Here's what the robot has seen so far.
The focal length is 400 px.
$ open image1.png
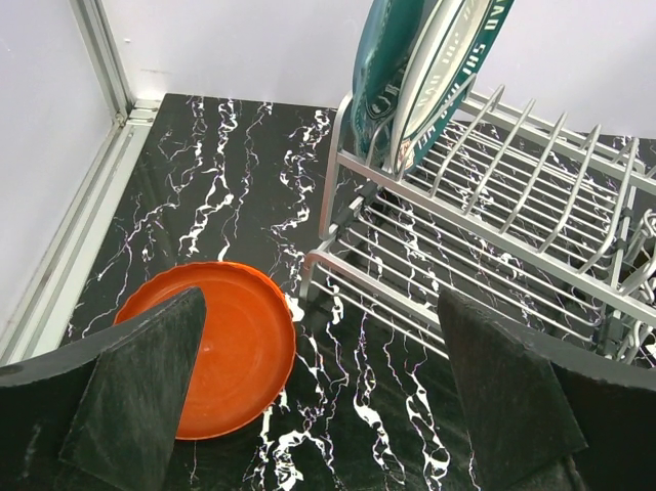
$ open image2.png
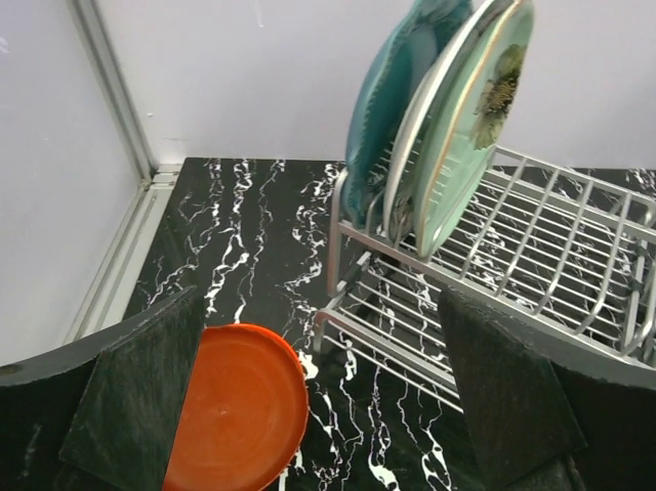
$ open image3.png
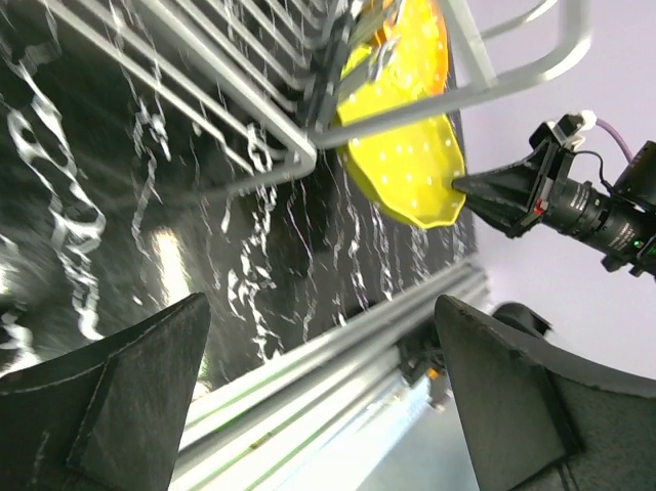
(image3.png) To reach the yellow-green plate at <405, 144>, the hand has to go right.
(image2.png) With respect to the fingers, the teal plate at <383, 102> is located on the right.
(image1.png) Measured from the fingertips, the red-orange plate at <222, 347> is 29.4 cm away.
